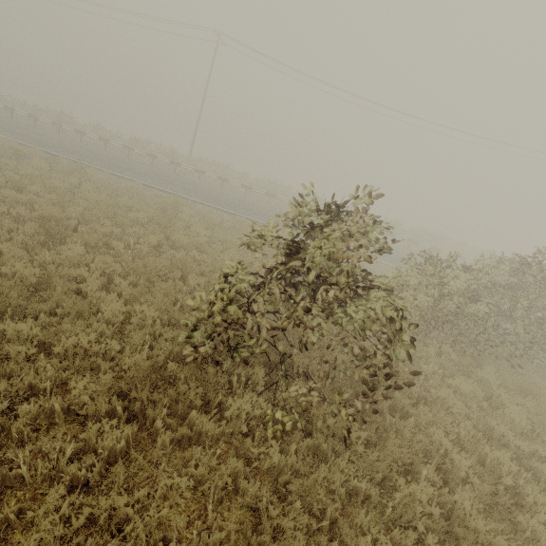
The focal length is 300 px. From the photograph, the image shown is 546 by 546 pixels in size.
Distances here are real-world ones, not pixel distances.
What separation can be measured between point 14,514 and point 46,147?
810 inches

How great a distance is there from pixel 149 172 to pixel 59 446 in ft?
64.7

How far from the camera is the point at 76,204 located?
1047cm

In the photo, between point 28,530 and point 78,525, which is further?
point 28,530

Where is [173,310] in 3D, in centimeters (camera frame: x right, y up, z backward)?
(-229, -85, -690)

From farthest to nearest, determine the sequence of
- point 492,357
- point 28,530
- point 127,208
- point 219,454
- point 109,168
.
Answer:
point 109,168 > point 127,208 > point 492,357 > point 219,454 > point 28,530

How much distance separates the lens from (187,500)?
375cm

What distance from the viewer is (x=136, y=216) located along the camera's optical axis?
1085 cm

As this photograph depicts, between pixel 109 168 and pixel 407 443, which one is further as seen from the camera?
pixel 109 168

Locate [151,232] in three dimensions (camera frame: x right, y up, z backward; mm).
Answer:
(-4222, 1435, -10341)

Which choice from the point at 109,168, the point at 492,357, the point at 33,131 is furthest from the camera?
the point at 33,131

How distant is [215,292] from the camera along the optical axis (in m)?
5.12

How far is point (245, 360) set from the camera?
5.44m

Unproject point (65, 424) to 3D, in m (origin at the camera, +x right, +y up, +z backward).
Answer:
(-2.77, -2.02, -4.06)

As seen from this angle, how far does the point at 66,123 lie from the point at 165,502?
31164 millimetres

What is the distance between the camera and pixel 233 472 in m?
4.08

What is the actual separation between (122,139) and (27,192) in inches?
859

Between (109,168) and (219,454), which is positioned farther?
(109,168)

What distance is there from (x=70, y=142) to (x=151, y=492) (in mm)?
24703

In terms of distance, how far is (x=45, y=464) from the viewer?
3451 millimetres

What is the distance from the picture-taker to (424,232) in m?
31.1

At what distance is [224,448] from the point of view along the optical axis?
452 centimetres
